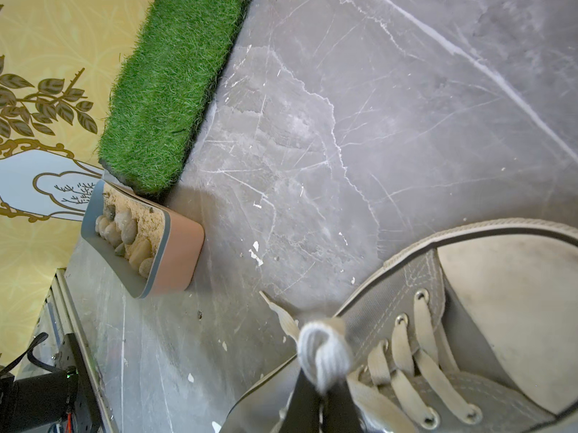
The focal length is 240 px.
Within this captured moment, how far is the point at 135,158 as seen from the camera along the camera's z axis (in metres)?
0.44

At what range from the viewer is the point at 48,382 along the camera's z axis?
1.322 ft

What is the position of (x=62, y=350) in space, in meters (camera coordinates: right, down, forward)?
(-0.399, 0.222, 0.484)

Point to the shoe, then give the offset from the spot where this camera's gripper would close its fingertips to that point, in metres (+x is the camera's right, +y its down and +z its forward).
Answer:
(525, 299), offset (0.084, -0.019, -0.006)

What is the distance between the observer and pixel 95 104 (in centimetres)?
57.3

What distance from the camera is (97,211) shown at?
436 millimetres

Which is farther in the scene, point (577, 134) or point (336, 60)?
point (336, 60)

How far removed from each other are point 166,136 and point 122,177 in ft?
0.46

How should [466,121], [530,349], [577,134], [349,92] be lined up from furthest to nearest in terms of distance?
[349,92]
[466,121]
[577,134]
[530,349]

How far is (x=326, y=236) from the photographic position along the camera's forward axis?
20.1cm

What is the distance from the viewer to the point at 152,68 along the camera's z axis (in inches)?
18.70

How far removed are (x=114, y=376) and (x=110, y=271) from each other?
0.16 metres

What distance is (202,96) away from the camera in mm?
353

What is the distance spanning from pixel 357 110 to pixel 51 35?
0.61 m

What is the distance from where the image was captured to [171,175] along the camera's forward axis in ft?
1.21

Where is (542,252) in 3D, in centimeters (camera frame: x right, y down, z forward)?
(10.4, 1.4, 8.9)

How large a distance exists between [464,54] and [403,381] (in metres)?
0.20

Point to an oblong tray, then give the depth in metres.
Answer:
(184, 259), 0.288 metres

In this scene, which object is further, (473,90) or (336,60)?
(336,60)
